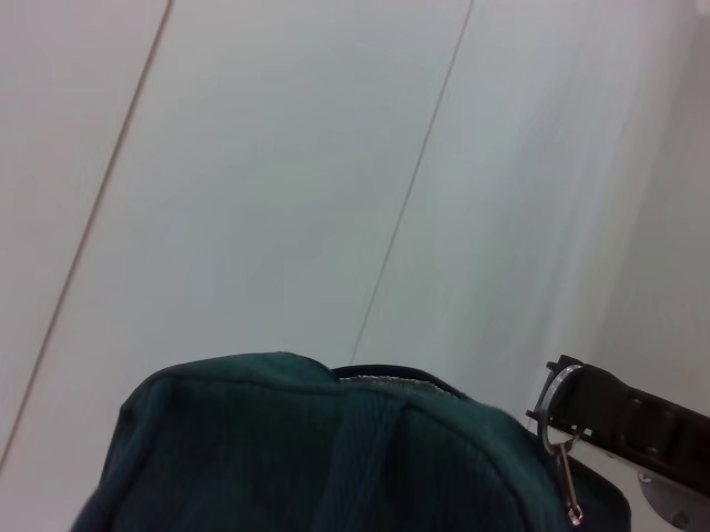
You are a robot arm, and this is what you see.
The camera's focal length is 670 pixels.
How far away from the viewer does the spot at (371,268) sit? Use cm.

Approximately 71.7 cm.

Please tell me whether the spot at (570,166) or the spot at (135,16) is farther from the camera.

The spot at (570,166).

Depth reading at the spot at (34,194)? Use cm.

Approximately 40.2 cm.

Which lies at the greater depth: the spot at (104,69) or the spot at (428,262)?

The spot at (428,262).

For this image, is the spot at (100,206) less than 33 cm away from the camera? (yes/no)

No.

